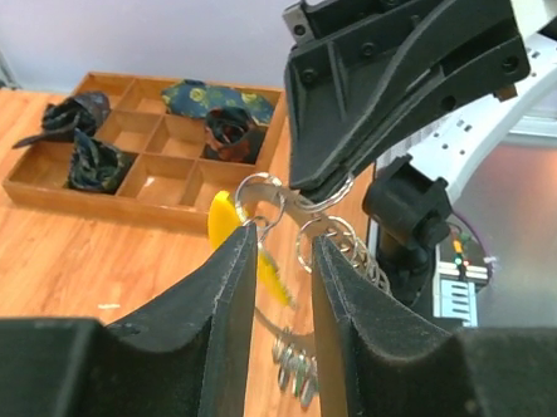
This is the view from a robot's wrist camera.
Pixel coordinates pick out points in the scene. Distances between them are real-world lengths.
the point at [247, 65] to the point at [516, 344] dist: 32.4 inches
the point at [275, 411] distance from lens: 20.2 inches
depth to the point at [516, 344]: 1.3 inches
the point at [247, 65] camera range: 32.1 inches
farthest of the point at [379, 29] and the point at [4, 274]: the point at [4, 274]
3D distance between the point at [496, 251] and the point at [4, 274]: 24.7 inches
